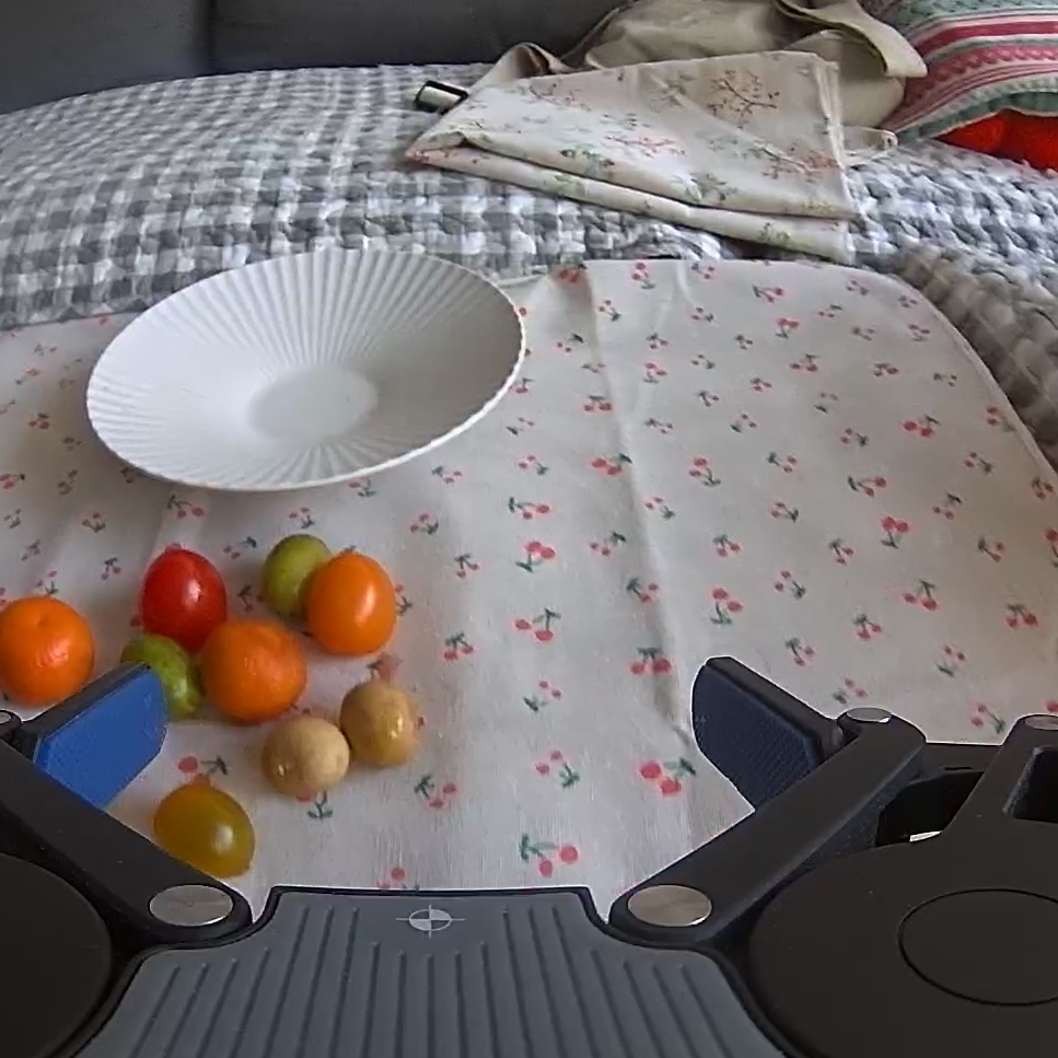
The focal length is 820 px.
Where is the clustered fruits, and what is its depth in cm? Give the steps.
Location: (257, 667)
Endpoints: (198, 671), (309, 671)
Size in the image = 309 - 198 = 111 px
Real size: about 3.8 cm
Depth = focal length * real size / size in the image = 820 * 3.8 / 111 = 28.1 cm
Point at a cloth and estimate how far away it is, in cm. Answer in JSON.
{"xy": [760, 481], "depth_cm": 34.3}
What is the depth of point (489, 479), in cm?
36.3
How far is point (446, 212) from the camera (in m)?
0.505
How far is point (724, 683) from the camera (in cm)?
11.7
